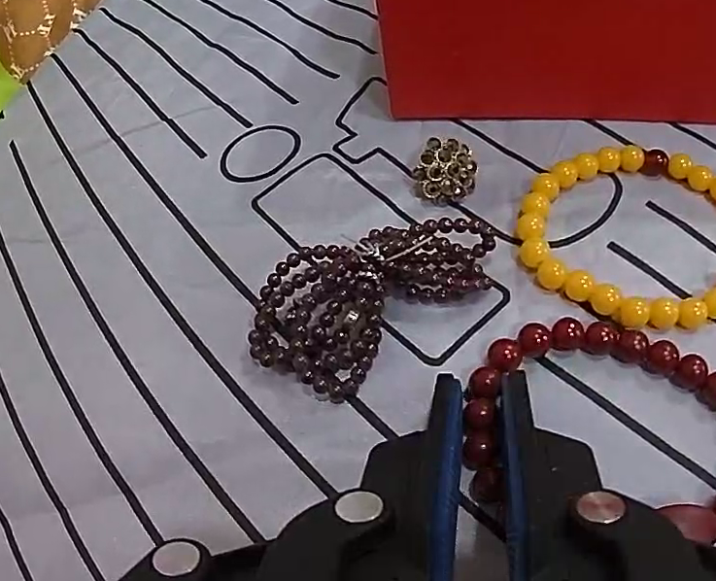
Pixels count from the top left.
distance from camera to the spot at pixel (312, 140): 19cm
the spot at pixel (152, 33) vs the spot at pixel (498, 394) depth delta: 12cm
distance between the spot at pixel (380, 292) and the red box seen at (674, 45): 11cm
depth reading for the red box seen at (674, 45): 14cm
which farther the spot at pixel (549, 243) or the spot at pixel (421, 104): The spot at pixel (421, 104)
